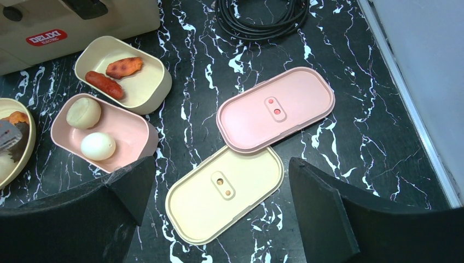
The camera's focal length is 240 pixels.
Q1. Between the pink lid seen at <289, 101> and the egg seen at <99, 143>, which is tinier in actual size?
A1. egg

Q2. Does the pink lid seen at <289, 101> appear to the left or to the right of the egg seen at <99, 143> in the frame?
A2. right

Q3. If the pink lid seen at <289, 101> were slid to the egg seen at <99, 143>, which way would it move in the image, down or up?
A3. down

